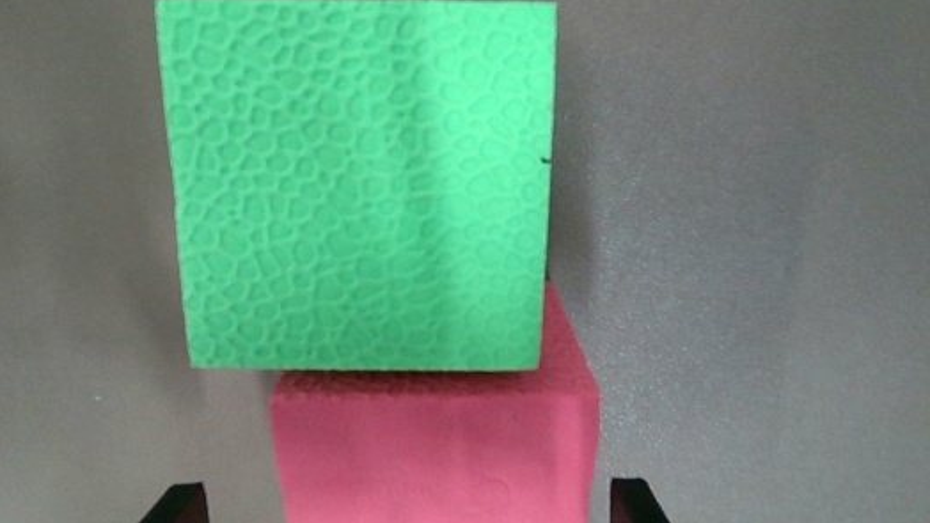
Query: Determine the displacement, expressed in the gripper frame, that brings the fingertips to the green block at x=359, y=178.
Result: Go 0.00 metres to the left, 0.08 metres up and 0.05 metres back.
Query: The distance from the gripper fingertips to the red block at x=433, y=516 is what?
Result: Estimated at 0.04 metres.
